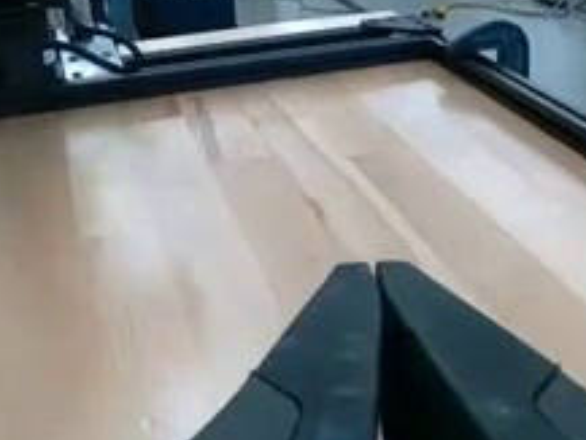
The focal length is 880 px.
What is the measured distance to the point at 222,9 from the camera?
2469mm

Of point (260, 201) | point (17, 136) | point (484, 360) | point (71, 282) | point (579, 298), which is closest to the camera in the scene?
point (484, 360)

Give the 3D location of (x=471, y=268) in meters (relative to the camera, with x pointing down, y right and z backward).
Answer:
(0.025, 0.094, -0.467)

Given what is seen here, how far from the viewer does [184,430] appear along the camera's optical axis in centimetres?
36.4

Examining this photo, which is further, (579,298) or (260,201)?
(260,201)

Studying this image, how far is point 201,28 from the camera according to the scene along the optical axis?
2.462 m

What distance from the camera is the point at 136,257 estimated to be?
1.620 ft

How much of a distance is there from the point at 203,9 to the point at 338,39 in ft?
5.515

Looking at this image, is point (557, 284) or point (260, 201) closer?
point (557, 284)

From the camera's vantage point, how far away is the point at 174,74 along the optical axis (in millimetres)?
751

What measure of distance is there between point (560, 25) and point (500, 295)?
3825 mm

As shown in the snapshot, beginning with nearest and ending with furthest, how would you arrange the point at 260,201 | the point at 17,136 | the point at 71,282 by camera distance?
the point at 71,282, the point at 260,201, the point at 17,136

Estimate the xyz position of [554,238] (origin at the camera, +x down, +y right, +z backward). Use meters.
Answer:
(0.010, 0.145, -0.490)

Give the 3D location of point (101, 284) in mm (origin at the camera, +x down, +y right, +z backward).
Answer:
(34, -103, -471)

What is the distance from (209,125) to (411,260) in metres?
0.258

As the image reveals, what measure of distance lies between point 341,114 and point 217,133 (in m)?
0.099

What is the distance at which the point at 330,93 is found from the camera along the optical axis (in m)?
0.732

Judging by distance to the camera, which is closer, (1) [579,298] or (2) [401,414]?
(2) [401,414]

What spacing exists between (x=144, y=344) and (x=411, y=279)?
334mm

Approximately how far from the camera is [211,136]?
656mm

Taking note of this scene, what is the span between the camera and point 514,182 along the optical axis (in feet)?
1.840

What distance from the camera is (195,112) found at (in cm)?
70.8

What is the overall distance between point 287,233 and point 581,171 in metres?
0.202
